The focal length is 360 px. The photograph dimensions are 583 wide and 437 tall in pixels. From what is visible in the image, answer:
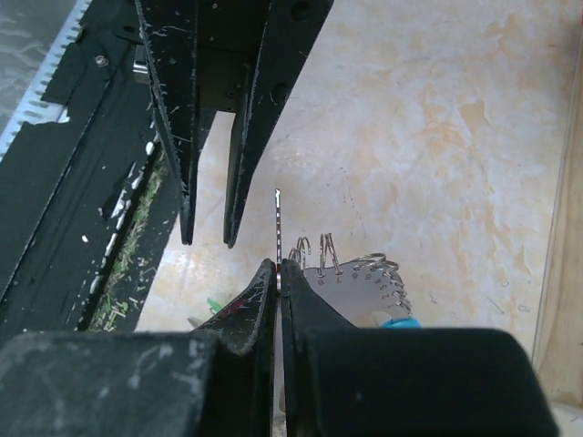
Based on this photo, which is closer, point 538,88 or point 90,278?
point 90,278

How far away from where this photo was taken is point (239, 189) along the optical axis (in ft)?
0.546

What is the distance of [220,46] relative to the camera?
0.144m

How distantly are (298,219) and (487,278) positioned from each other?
0.174m

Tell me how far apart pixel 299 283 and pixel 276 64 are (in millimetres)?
85

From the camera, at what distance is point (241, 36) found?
0.140 meters

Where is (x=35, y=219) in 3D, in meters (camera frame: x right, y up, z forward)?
(-0.210, 0.001, 0.290)

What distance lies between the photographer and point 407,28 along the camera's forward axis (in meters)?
0.377

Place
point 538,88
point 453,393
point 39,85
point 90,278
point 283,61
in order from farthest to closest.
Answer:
point 538,88
point 39,85
point 90,278
point 283,61
point 453,393

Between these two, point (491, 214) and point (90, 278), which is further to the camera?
point (491, 214)

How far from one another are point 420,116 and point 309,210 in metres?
0.149

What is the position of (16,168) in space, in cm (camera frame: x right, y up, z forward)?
(-23.3, 4.5, 29.9)

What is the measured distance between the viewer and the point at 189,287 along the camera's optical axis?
29.1 centimetres

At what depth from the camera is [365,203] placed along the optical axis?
320 millimetres

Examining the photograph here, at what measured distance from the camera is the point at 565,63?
0.380 metres

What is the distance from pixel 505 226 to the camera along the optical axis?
32.4 cm

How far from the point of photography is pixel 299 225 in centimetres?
31.1

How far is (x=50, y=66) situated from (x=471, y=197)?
0.409 meters

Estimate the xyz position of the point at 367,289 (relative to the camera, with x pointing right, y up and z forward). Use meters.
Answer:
(0.044, -0.039, 0.205)

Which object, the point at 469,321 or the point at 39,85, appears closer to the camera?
the point at 469,321

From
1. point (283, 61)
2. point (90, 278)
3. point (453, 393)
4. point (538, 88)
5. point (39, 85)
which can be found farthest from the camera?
point (538, 88)

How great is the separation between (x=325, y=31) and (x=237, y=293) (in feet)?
0.915

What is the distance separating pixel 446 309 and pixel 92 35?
1.351 ft
